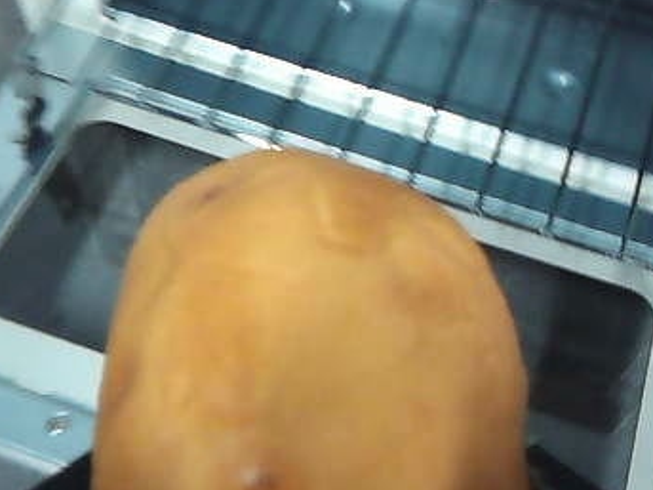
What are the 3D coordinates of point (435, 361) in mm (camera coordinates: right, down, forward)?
(12, 13, 92)

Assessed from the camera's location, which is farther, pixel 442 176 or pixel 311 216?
pixel 442 176

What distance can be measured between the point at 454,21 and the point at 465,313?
27.8 cm

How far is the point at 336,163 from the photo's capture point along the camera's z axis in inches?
4.32

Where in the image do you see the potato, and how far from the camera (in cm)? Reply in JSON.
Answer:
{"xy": [316, 447], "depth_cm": 8.4}

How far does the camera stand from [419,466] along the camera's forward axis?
86mm

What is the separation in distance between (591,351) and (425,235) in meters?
0.256

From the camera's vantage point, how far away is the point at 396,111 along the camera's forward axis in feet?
1.078

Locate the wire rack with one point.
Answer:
(467, 48)

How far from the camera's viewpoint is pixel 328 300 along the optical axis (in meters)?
0.091

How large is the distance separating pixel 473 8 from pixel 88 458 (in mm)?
290

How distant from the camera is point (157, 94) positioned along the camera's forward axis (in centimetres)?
35.7

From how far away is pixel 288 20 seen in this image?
35.1 cm

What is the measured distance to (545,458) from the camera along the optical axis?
123 mm

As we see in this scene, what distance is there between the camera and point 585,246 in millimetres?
342

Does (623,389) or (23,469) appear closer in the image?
(23,469)

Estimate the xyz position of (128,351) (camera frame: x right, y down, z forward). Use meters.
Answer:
(-0.023, 0.012, 0.098)

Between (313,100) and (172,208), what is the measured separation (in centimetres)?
23.2

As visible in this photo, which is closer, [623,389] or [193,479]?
[193,479]
